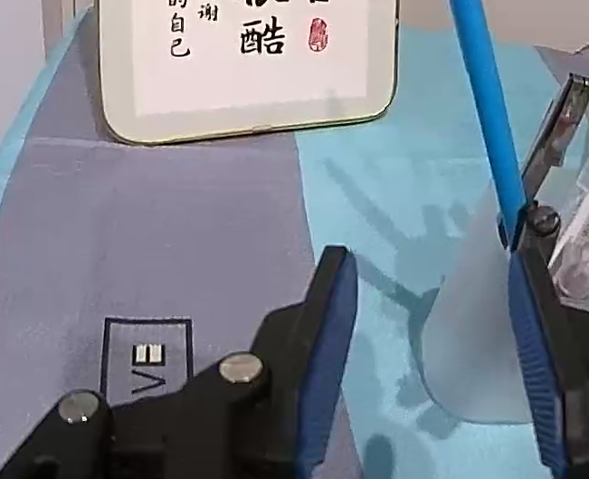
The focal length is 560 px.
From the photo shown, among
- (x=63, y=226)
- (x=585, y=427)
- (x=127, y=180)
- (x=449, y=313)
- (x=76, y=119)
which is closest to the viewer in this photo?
(x=585, y=427)

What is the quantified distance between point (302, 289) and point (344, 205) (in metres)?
0.063

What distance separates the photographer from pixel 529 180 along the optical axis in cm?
19.3

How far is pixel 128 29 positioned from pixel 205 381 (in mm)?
250

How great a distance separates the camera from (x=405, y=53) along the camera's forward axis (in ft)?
1.427

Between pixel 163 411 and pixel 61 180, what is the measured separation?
9.11 inches

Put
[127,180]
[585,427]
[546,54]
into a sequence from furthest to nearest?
[546,54] → [127,180] → [585,427]

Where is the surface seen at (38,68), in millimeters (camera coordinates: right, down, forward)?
(-345, -197, 647)

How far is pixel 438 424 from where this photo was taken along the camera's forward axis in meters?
0.223

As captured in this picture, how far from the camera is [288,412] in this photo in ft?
0.267

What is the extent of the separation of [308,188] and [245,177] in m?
0.036

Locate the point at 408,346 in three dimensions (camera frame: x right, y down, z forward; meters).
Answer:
(0.050, 0.050, 0.250)

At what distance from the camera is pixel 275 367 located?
90 mm

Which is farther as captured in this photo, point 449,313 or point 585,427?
point 449,313

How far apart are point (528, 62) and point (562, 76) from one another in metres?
0.035

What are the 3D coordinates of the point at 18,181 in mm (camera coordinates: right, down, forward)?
(-153, -23, 277)

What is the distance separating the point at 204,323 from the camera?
0.244 meters

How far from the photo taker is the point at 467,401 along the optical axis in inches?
8.53

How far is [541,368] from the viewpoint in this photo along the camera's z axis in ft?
0.286

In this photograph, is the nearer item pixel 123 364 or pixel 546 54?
pixel 123 364

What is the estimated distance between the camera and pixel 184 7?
0.945 feet

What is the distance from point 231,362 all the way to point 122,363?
153 mm

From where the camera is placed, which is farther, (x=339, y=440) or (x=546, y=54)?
(x=546, y=54)
